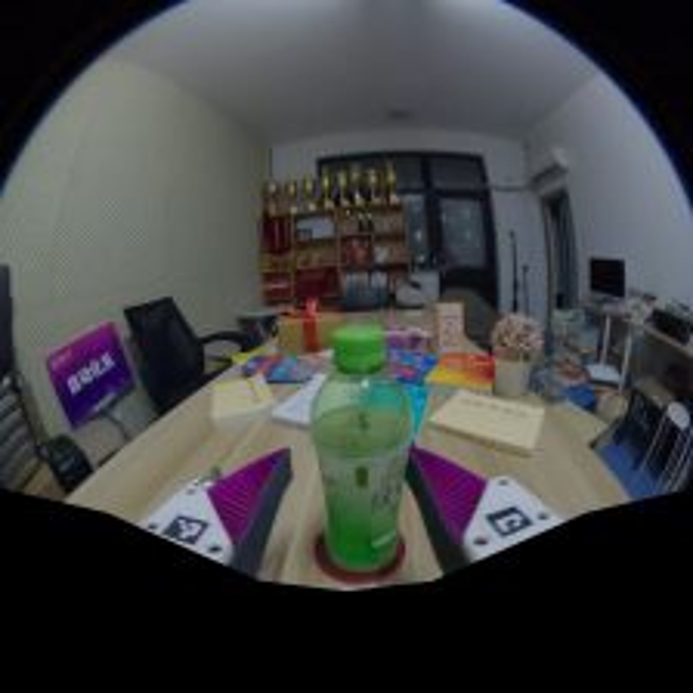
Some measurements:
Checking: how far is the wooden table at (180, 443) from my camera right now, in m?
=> 0.38 m or so.
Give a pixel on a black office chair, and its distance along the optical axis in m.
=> (162, 348), 1.28 m
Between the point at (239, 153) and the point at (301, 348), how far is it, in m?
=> Just about 2.71 m.
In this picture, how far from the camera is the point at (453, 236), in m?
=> The depth is 3.10 m.
